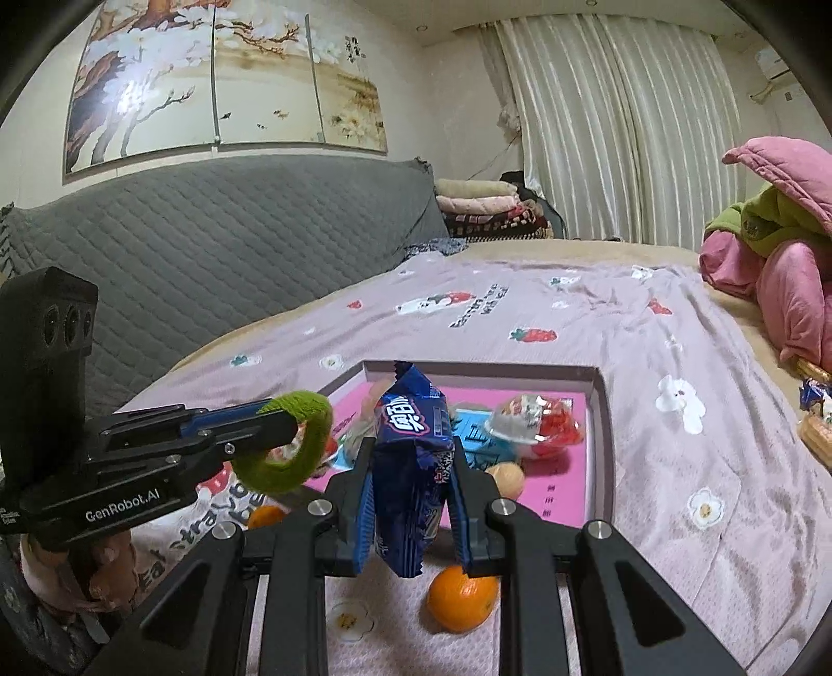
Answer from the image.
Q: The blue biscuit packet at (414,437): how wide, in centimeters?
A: 2.5 cm
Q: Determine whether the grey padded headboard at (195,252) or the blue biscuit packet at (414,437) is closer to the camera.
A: The blue biscuit packet
